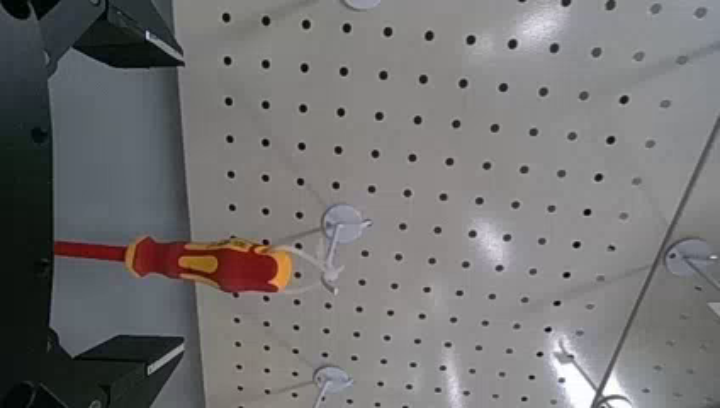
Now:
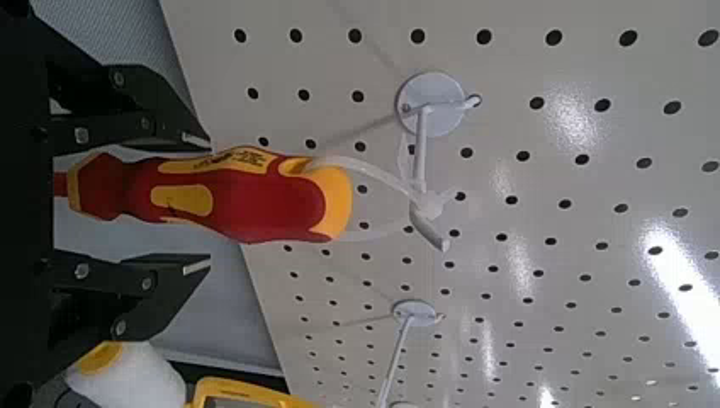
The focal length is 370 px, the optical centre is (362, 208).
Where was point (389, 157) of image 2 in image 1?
[317, 254]
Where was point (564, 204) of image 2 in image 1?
[426, 290]
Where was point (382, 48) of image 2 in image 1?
[316, 190]
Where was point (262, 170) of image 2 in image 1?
[245, 250]
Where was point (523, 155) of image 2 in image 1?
[398, 256]
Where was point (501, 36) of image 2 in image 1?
[380, 190]
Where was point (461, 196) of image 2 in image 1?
[362, 282]
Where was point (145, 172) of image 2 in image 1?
[175, 248]
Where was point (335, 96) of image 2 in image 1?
[285, 214]
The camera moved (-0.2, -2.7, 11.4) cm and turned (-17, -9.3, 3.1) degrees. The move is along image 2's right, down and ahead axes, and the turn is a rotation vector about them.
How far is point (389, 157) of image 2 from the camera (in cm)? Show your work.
Same point in image 1: (317, 254)
Lens distortion: small
Without the rotation = (317, 254) rotated by (17, 9.3, -3.1) degrees = (377, 144)
Shift in y = 144 − 157 = -13 px
Pixels from centre = 144 − 208 = -64 px
Depth = (focal length × move down − pixels from centre × move ahead) ÷ shift = (370 × (-2.7) − (-64) × 11.4) ÷ (-13) = (-999 − (-729.6)) ÷ (-13) = -269.4 ÷ (-13) = 20.7 cm
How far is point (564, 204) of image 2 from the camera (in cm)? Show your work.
Same point in image 1: (426, 290)
Lens distortion: small
Without the rotation = (426, 290) rotated by (17, 9.3, -3.1) degrees = (490, 174)
Shift in x = 490 − 564 = -74 px
Pixels from centre = 490 − 362 = 128 px
Depth = (focal length × move right − pixels from centre × move ahead) ÷ shift = (370 × (-0.2) − 128 × 11.4) ÷ (-74) = (-74 − 1459.2) ÷ (-74) = -1533.2 ÷ (-74) = 20.7 cm
